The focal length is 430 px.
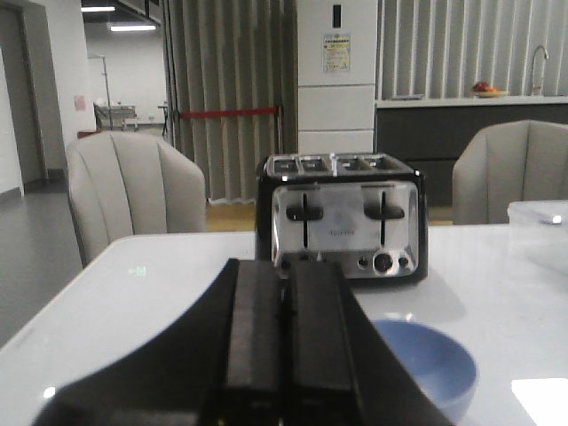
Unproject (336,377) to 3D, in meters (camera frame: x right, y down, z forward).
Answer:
(0.009, 0.031, 0.073)

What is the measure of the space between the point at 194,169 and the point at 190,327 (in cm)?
164.8

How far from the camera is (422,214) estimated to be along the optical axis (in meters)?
0.65

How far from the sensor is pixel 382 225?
64.4 cm

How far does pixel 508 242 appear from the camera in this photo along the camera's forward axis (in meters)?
0.85

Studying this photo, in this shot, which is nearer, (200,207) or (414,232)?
(414,232)

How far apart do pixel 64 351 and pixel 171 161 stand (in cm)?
121.2

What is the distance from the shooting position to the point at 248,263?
0.11 meters

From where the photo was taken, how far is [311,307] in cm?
9.3

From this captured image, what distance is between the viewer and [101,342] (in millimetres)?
542

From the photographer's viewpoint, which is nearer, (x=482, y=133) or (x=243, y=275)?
(x=243, y=275)

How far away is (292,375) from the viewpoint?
74 millimetres

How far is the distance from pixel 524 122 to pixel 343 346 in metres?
1.94

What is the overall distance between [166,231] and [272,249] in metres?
1.17

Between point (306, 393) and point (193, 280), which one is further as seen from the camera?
point (193, 280)

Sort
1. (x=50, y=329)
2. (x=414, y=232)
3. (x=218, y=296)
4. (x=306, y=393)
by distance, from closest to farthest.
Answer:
(x=306, y=393)
(x=218, y=296)
(x=50, y=329)
(x=414, y=232)

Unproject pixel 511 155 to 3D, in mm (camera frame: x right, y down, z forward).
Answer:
(897, -148, 1734)

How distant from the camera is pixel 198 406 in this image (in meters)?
0.06

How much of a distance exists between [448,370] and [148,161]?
56.13 inches

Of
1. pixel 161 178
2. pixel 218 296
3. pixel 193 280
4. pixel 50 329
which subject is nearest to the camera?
pixel 218 296

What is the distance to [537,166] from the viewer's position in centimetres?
169.2

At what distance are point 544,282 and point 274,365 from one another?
2.382ft

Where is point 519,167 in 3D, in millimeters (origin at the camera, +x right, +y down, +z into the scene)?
(926, -102, 1731)
